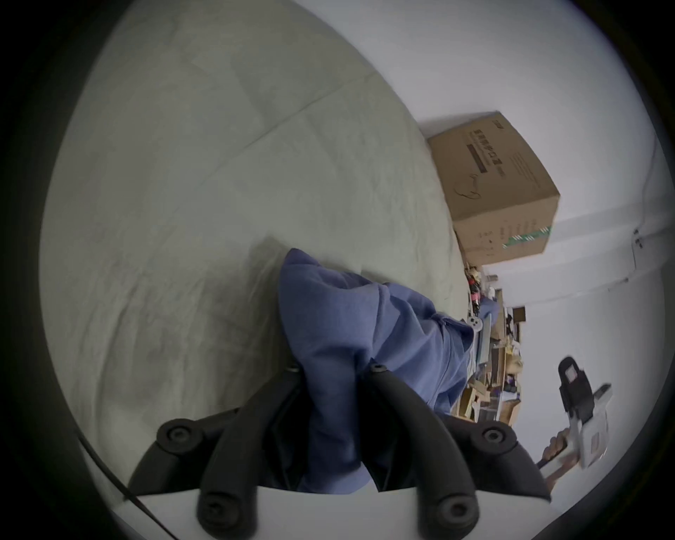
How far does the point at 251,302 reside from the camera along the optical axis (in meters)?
0.09

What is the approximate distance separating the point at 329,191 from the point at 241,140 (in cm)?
7.7

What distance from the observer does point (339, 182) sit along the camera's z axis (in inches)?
6.36

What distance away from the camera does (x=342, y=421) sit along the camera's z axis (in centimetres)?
7.3

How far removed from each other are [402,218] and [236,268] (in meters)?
0.23

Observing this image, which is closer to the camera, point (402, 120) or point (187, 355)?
point (187, 355)

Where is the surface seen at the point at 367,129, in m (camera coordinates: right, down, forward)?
(0.044, -0.205, 0.241)

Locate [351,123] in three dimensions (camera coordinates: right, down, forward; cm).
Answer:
(1.7, -18.5, 20.7)

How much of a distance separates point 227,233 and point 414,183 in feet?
1.21

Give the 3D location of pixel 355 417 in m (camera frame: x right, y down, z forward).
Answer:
(0.008, 0.068, 0.076)

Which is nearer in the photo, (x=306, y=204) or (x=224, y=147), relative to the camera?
(x=224, y=147)

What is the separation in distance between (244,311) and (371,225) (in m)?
0.14

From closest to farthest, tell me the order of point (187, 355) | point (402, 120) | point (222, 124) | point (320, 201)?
1. point (187, 355)
2. point (222, 124)
3. point (320, 201)
4. point (402, 120)

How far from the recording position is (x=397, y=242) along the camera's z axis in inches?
8.94

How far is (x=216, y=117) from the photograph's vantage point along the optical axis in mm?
82

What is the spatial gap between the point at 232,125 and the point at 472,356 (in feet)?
3.12

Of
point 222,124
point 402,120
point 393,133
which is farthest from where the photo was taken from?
point 402,120

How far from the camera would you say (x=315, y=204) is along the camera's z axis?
0.14m

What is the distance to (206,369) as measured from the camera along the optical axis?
0.222 feet

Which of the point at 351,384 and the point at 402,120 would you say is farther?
the point at 402,120

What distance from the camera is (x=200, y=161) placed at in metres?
0.08

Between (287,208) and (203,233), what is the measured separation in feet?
0.18

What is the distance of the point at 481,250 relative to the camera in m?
0.83
